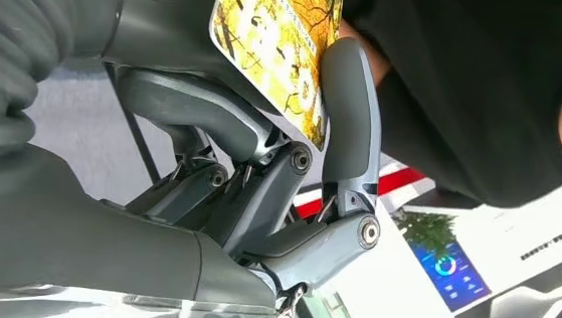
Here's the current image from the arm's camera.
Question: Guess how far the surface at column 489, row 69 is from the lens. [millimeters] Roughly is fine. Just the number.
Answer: 554

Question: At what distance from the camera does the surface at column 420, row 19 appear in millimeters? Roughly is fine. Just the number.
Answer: 614

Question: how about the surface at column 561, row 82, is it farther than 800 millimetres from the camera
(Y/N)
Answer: N

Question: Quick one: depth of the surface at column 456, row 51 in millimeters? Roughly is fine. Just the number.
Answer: 583

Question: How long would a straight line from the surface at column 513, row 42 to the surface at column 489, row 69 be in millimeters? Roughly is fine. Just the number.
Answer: 45

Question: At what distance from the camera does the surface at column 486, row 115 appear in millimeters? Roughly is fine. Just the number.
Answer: 561

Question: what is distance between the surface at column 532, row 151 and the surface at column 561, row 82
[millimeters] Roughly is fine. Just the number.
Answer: 93

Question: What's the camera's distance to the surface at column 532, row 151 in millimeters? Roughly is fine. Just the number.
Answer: 540

